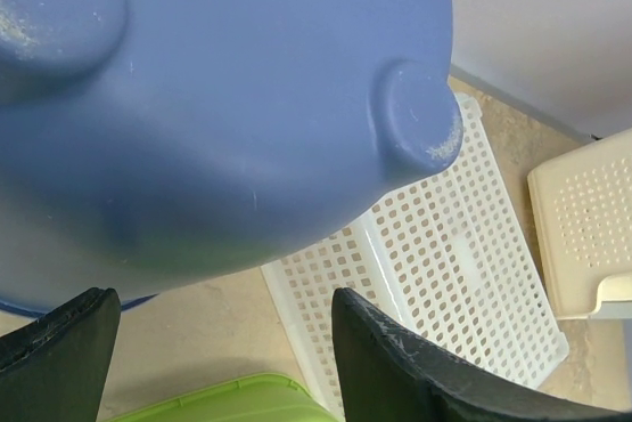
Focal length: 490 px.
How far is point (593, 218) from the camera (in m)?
0.574
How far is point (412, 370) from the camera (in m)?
0.084
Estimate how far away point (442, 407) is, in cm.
6.7
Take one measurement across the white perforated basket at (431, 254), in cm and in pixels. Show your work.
Real size ~ 24.2 cm
Opposite edges: (282, 320), (521, 231)
Apparent size = sqrt((521 - 282)**2 + (320 - 231)**2) = 255 px
